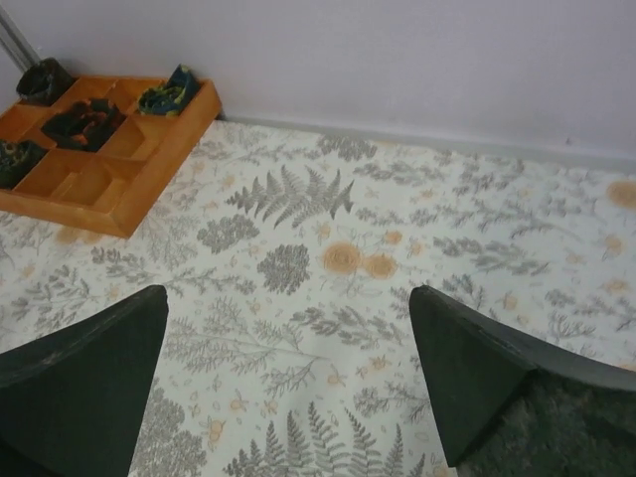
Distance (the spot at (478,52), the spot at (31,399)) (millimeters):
485
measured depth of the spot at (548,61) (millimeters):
431
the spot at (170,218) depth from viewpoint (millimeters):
521
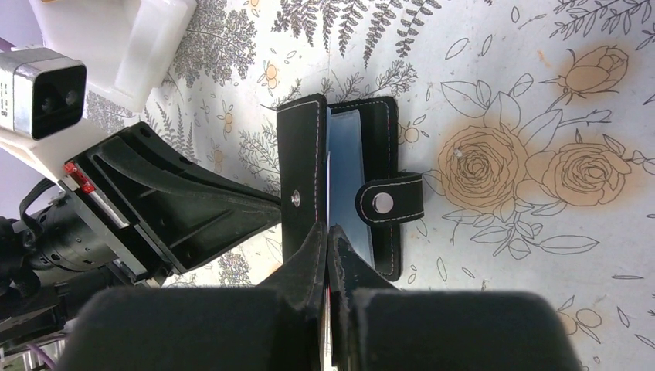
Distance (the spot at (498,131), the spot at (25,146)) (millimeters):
249
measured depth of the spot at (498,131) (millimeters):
152
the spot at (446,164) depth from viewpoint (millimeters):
168
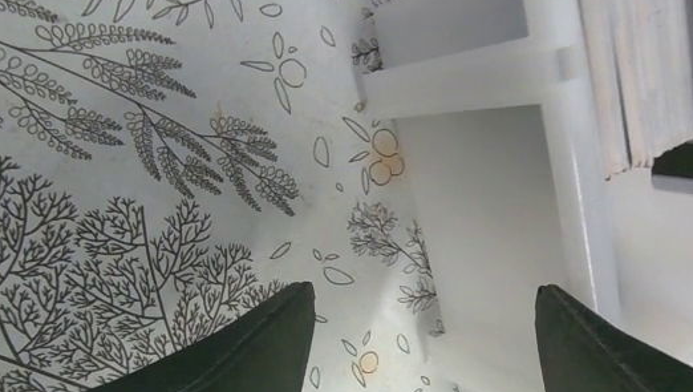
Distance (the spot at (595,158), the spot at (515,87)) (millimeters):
24
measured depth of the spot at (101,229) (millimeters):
148
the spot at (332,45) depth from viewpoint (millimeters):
174
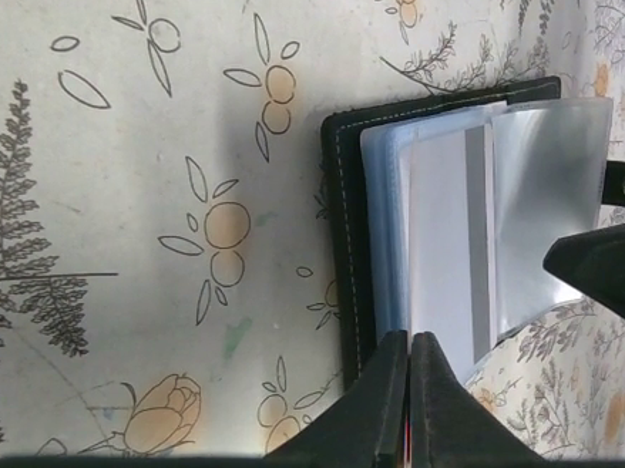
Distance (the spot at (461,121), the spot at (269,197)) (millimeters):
71
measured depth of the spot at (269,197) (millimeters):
154
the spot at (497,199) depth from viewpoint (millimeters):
210
